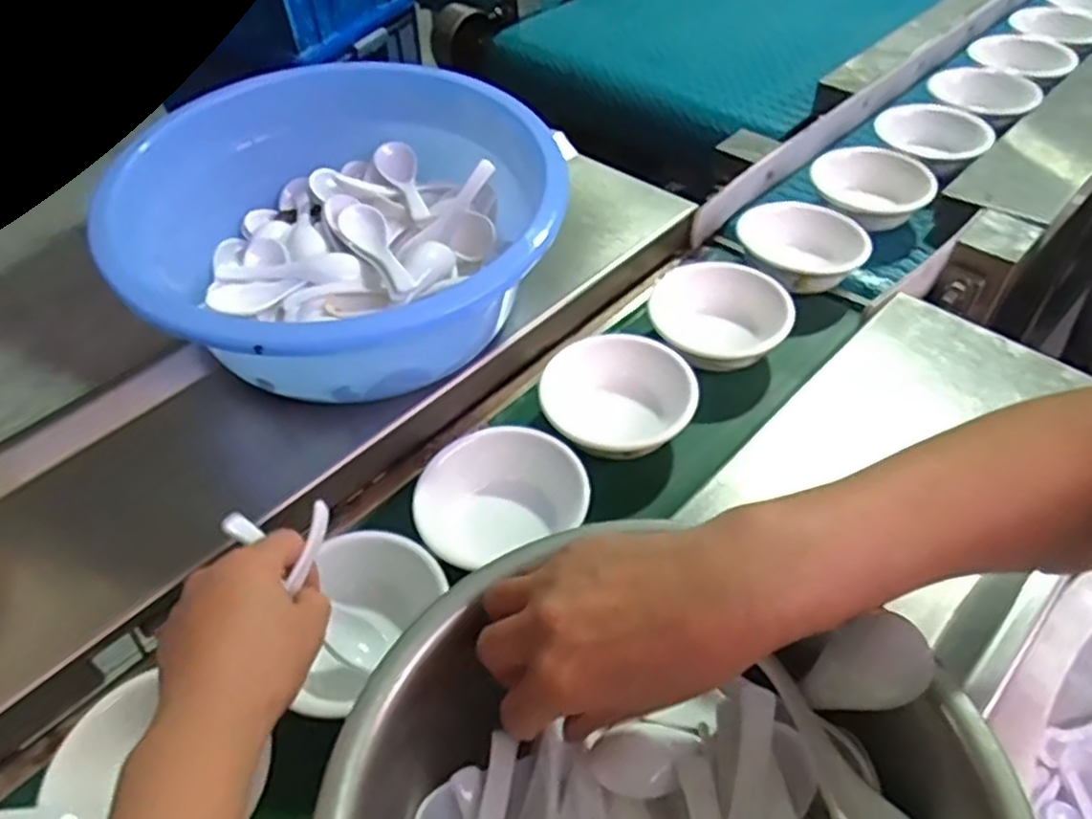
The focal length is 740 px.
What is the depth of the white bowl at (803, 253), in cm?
67.1
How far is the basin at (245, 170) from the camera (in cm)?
59.4
